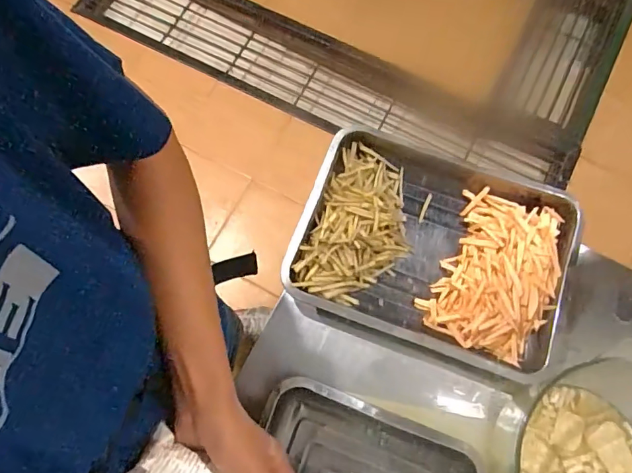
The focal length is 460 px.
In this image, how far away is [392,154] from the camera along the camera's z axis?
25.24 inches

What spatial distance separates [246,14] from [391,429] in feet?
5.028

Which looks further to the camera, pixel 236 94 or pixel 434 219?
pixel 236 94

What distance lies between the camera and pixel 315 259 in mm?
584

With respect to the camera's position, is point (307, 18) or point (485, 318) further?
point (307, 18)

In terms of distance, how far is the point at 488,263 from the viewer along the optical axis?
0.592m

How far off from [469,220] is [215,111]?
46.24 inches

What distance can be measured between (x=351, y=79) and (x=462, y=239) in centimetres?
115.1

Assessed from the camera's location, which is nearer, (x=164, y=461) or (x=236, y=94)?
(x=164, y=461)

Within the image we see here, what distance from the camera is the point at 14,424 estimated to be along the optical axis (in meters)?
0.339

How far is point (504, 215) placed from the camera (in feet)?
2.026

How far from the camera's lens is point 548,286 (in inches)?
22.35

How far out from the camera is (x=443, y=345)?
0.548m

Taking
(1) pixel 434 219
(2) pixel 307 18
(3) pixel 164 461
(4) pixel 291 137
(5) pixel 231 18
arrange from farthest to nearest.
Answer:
1. (2) pixel 307 18
2. (5) pixel 231 18
3. (4) pixel 291 137
4. (1) pixel 434 219
5. (3) pixel 164 461

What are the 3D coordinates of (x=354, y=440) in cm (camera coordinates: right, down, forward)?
(4.5, 24.4, 54.8)

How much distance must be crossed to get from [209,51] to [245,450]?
5.080 ft

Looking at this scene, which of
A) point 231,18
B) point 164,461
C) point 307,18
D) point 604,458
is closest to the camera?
point 164,461

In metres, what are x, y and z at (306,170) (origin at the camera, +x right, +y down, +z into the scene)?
(-0.030, -0.209, 1.446)

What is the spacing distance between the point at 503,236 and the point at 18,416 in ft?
1.809

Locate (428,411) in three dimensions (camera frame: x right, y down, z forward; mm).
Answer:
(136, 213, 558)

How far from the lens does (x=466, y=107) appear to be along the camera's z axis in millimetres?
1542

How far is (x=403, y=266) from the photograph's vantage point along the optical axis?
0.625 meters

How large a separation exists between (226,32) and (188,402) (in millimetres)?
1559
